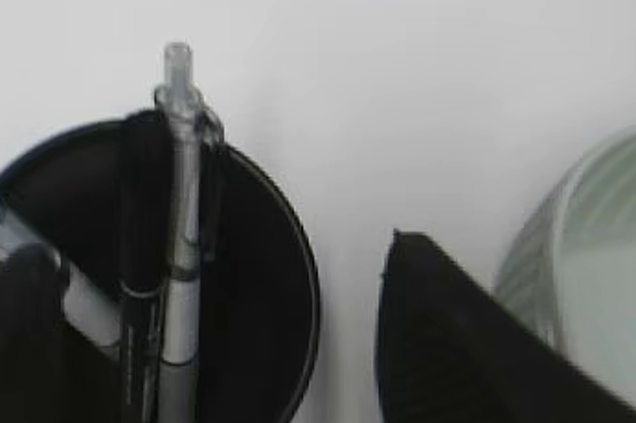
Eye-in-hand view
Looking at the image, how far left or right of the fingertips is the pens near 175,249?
1.0 cm to the left.
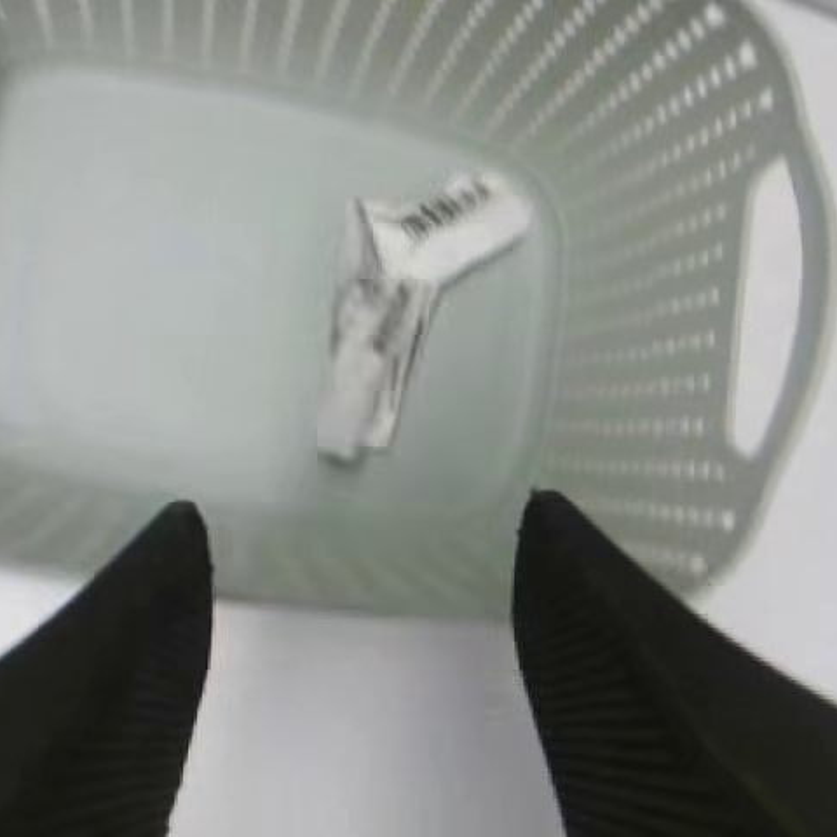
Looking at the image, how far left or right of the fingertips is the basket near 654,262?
7.4 cm to the right.
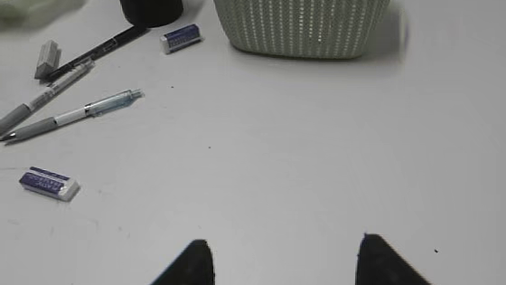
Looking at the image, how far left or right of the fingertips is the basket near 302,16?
2.5 cm to the right.
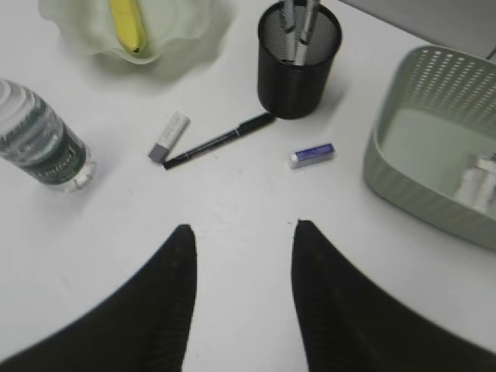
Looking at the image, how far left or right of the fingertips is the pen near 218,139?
2.4 cm to the left.
